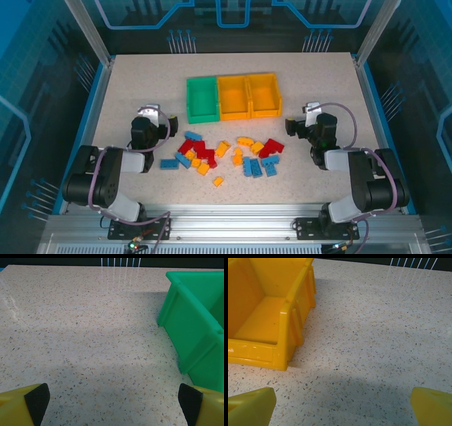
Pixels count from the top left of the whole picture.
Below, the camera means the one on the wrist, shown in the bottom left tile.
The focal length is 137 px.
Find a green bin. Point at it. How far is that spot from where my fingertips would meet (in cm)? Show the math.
Where the fingertips would meet: pixel (113, 391), depth ≈ 9.3 cm
Green bin: pixel (190, 327), depth ≈ 16.6 cm
Forward = object depth − fingertip depth = 16.6 − 9.3 = 7.3 cm
Right of the fingertips ≈ 9.5 cm
Down from the fingertips ≈ -5.1 cm
Total distance = √(forward² + right² + down²) = √(7.3² + 9.5² + (-5.1)²) = 13.0 cm
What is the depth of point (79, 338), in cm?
21.5
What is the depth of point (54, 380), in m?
0.170
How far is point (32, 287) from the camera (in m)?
0.311
